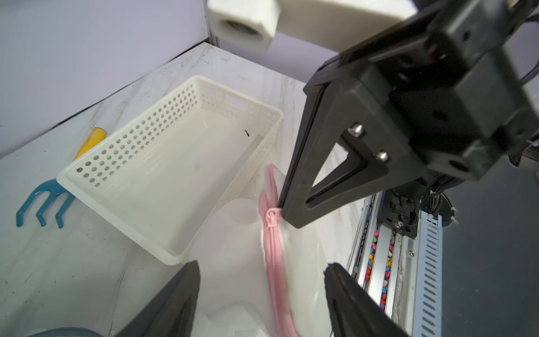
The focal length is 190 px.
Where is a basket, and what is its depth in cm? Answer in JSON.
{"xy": [178, 163], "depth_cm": 42.5}
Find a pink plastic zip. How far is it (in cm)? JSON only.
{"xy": [270, 213], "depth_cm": 12.4}
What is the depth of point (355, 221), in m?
0.39
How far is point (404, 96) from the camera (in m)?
0.08
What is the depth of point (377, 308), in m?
0.07
